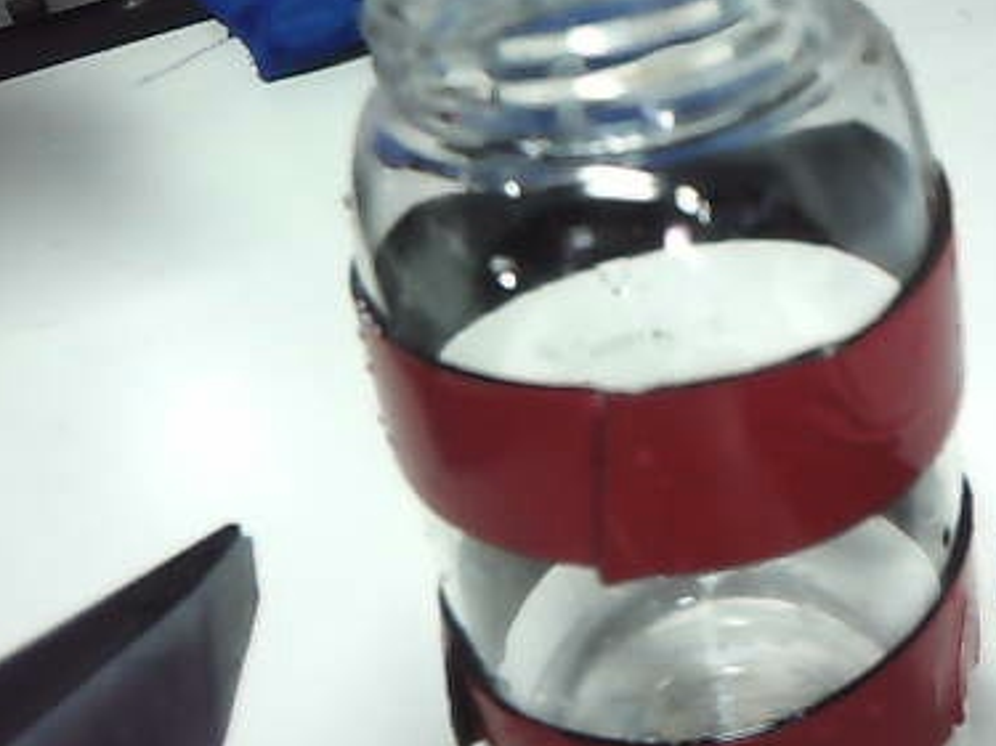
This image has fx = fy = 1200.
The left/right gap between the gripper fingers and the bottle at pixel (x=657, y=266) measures 1.3 cm right.
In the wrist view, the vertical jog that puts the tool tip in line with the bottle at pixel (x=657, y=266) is 2.8 cm up.
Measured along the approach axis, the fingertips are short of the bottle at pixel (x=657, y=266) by 2.2 cm.
